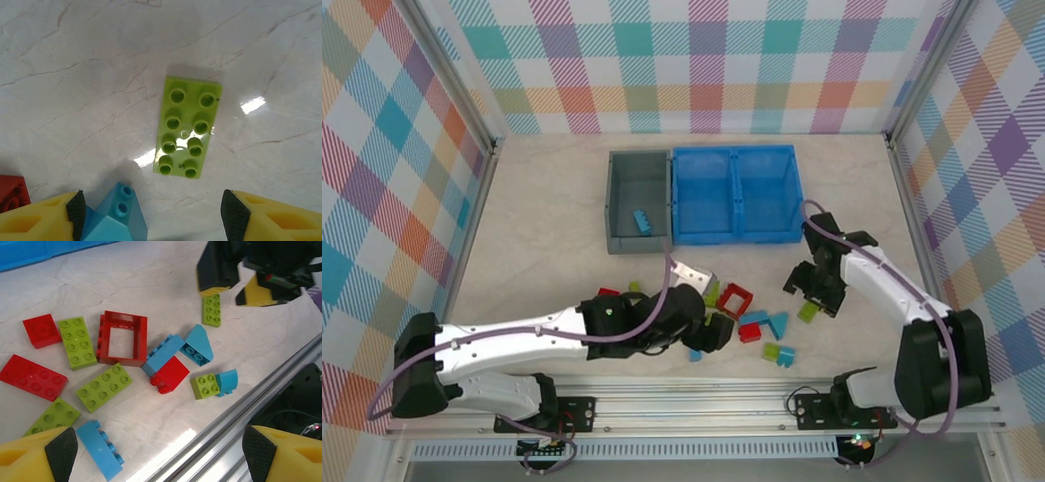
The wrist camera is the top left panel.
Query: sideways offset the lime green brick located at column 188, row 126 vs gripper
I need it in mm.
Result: right by 21 mm
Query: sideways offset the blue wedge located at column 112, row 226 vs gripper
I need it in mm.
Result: left by 25 mm
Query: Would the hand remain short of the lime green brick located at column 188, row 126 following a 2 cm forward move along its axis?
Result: yes
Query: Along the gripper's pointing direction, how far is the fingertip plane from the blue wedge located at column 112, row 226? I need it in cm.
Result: 2.2 cm
